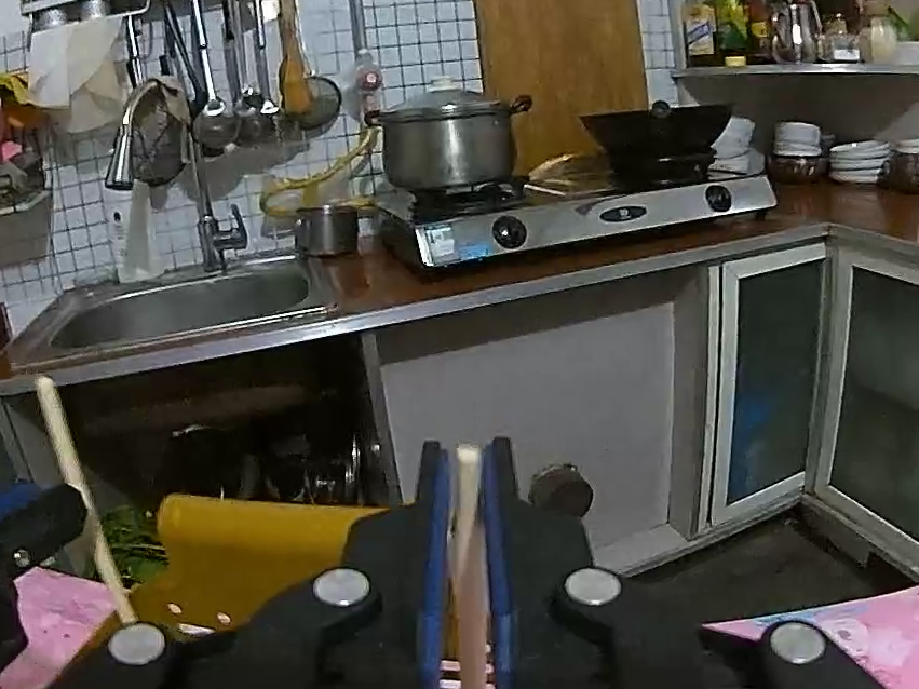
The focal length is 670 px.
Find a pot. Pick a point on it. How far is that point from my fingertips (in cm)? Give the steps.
Where the fingertips would meet: at (466, 467), depth ≈ 12.9 cm
Pot: at (449, 138), depth ≈ 112.9 cm
Ahead = object depth - fingertip depth = 112.9 - 12.9 = 100.0 cm
Right of the fingertips ≈ -2.1 cm
Down from the fingertips ≈ -28.7 cm
Distance = √(ahead² + right² + down²) = √(100.0² + (-2.1)² + (-28.7)²) = 104.1 cm
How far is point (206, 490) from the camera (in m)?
1.284
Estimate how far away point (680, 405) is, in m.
1.228
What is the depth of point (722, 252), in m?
1.090
